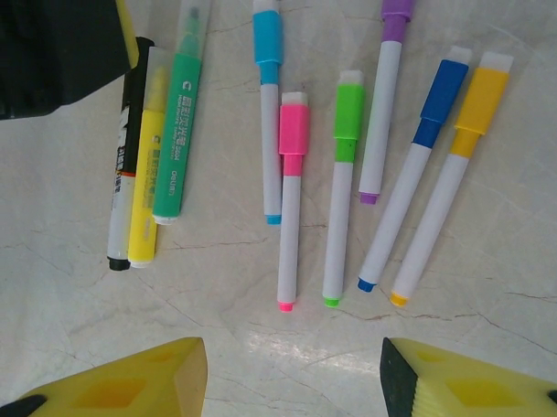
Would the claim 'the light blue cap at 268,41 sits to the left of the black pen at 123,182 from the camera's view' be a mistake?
yes

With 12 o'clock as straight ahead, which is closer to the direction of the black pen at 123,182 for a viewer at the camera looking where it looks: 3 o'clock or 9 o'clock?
9 o'clock

